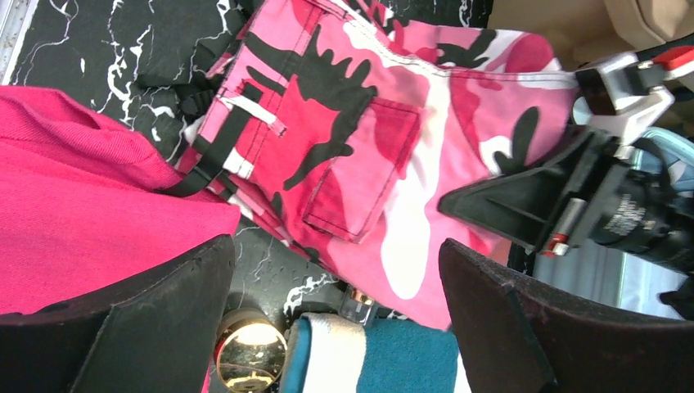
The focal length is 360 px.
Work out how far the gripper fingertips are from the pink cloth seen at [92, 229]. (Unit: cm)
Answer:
19.2 cm
